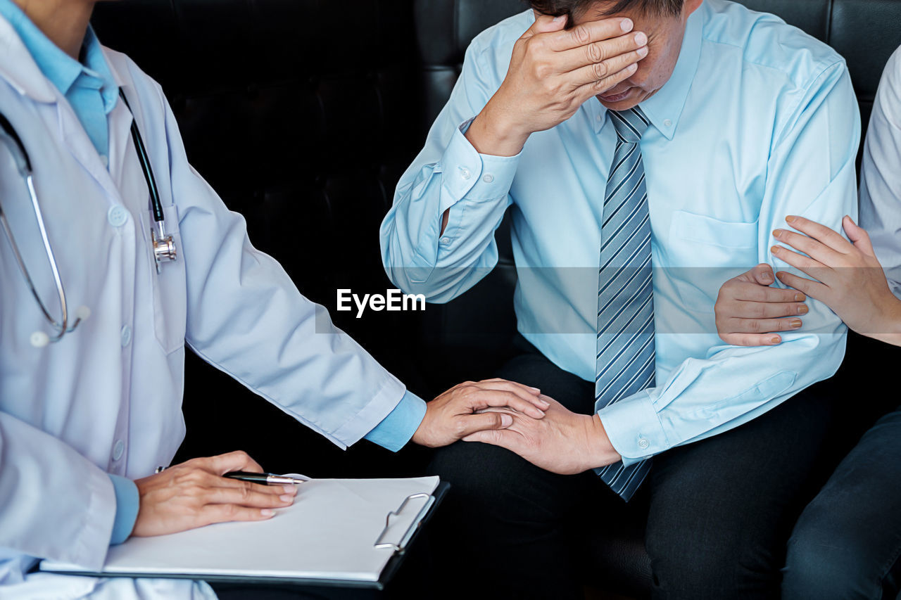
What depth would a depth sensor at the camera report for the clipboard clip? 1.1 m
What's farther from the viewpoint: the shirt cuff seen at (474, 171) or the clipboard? the shirt cuff
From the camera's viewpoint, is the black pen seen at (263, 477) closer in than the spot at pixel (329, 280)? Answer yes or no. yes
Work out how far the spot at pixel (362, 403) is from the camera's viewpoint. 1.4 m
